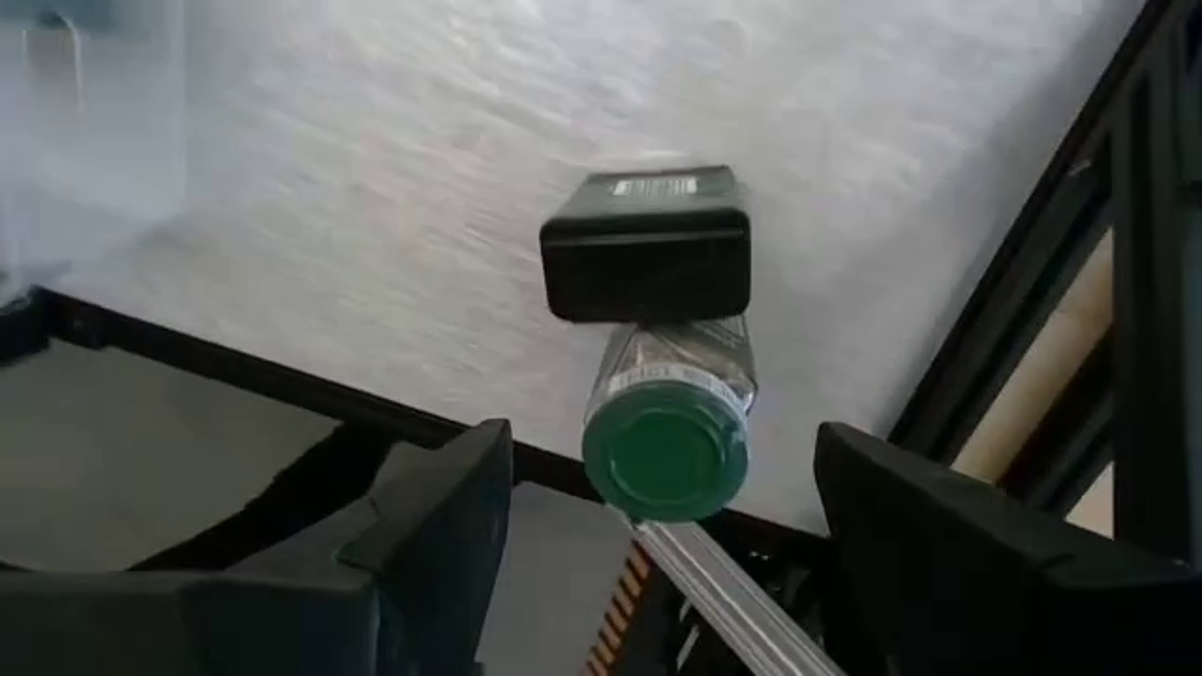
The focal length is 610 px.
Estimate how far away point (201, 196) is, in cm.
26.8
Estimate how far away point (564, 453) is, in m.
0.300
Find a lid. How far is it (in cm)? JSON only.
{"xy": [665, 434], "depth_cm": 15.7}
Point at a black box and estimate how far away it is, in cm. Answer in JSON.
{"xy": [645, 241], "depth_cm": 16.5}
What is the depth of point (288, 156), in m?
0.255
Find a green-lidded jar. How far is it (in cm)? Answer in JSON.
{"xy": [673, 393], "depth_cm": 15.6}
